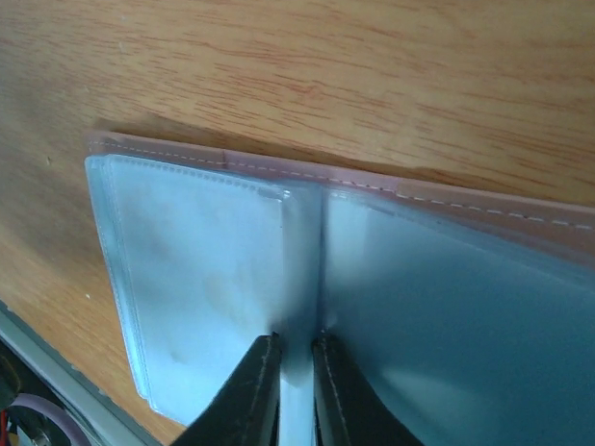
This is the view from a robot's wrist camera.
Query: Pixel (176, 357) or pixel (386, 203), farther from camera?
a. pixel (386, 203)
b. pixel (176, 357)
Result: b
Query: Which sits closer to the camera, pixel (504, 335) or the holder near (192, 272), in this frame?
a. the holder near (192, 272)
b. pixel (504, 335)
Result: b
Query: What depth would a depth sensor at the camera report for pixel (504, 395)?
a. 4.2 cm
b. 7.1 cm
c. 2.5 cm
d. 1.4 cm
Result: b
Query: distance camera pixel (137, 239)
a. 23.5 cm
b. 16.0 cm
c. 34.6 cm
d. 10.9 cm
Result: d
Query: What depth would a depth sensor at the camera report for pixel (168, 12)?
a. 8.8 cm
b. 5.8 cm
c. 13.3 cm
Result: a
